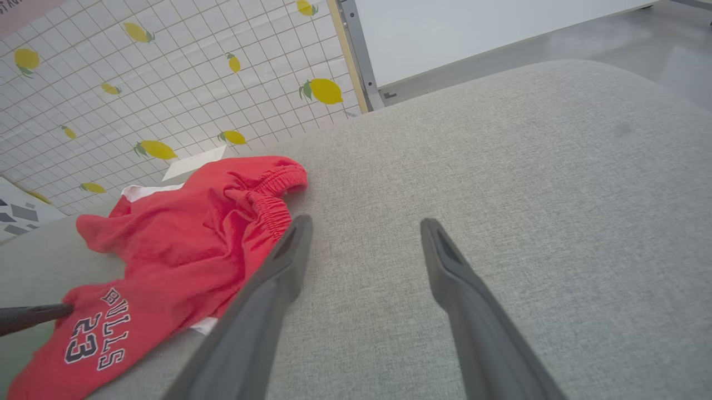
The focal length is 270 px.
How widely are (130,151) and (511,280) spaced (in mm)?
1106

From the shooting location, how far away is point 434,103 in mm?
334

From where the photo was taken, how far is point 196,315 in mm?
199

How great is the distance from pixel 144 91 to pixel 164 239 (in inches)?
29.33

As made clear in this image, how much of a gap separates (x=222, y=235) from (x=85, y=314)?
0.415ft

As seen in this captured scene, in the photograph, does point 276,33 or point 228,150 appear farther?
point 228,150

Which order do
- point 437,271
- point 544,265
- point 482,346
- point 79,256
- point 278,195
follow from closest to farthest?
point 482,346
point 437,271
point 544,265
point 278,195
point 79,256

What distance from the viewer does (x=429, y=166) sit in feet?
0.821

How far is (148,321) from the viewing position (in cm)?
19.2

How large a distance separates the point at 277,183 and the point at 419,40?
33.62 inches

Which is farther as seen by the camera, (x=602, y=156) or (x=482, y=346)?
(x=602, y=156)

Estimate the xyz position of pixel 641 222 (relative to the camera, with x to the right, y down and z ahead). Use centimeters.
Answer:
(17.6, 1.5, 16.7)

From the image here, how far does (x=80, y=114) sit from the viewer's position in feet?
2.514

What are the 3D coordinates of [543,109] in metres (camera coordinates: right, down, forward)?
(0.180, -0.086, 0.265)

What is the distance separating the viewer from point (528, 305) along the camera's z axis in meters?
0.155

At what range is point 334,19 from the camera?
674 millimetres

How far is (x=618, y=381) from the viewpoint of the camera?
0.407ft
